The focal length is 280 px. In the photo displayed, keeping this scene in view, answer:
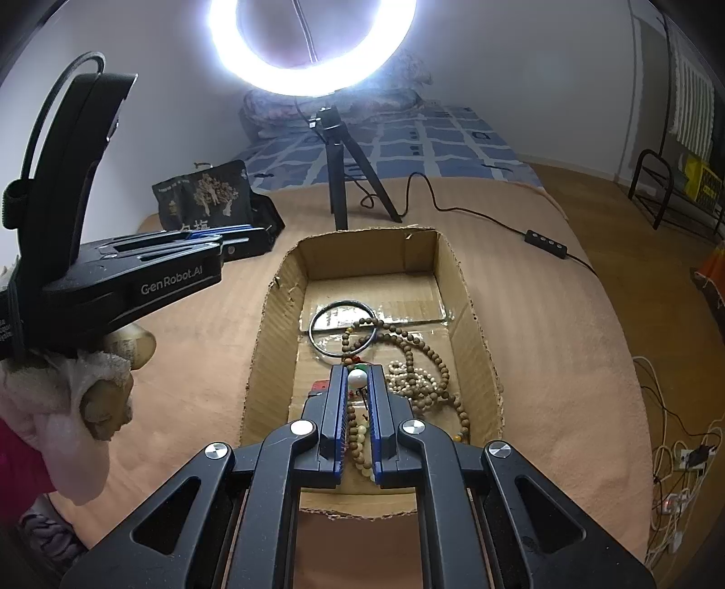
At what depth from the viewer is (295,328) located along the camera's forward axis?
0.28 m

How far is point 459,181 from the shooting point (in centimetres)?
48.1

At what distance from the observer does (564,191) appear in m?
1.05

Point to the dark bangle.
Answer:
[316,317]

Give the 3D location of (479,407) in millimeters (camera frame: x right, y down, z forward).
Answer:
(90, 78, 181)

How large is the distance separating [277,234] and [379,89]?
2.609 ft

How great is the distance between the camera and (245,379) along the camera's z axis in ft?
0.86

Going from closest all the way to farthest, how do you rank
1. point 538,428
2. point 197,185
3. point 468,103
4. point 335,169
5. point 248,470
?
point 248,470 < point 538,428 < point 335,169 < point 197,185 < point 468,103

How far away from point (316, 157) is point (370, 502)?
2.529ft

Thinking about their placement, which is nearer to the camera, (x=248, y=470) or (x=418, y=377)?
(x=248, y=470)

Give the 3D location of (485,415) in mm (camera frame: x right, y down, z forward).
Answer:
(91, 81, 171)

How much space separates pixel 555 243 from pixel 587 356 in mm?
182

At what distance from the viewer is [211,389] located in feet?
0.85

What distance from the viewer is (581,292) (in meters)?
0.27

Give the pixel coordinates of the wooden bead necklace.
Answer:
(409,348)

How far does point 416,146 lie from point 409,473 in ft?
2.61

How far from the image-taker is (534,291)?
0.28 metres

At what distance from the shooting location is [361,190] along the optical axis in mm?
494
